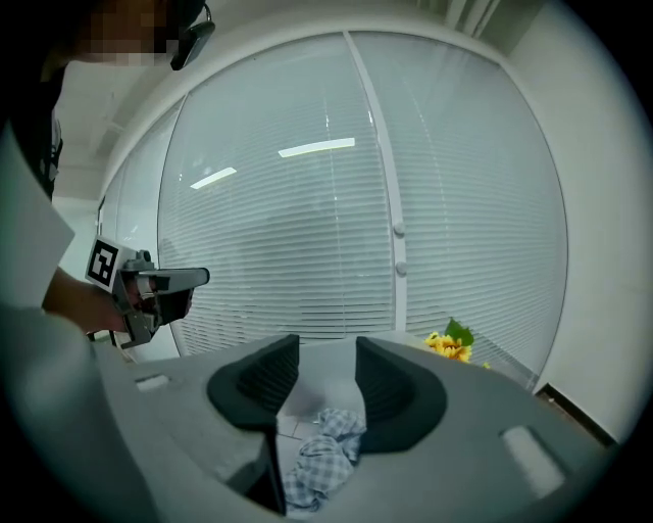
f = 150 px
Measured from the camera, pixel (395, 252) is 0.408 m away.
The depth at pixel (289, 293) is 0.486 m.
Pixel (445, 183) appears at a camera distance of 0.382 m.
The depth of pixel (267, 145) is 0.461 m.
Between pixel (245, 161) and pixel (210, 274), the distance is 0.453 m.
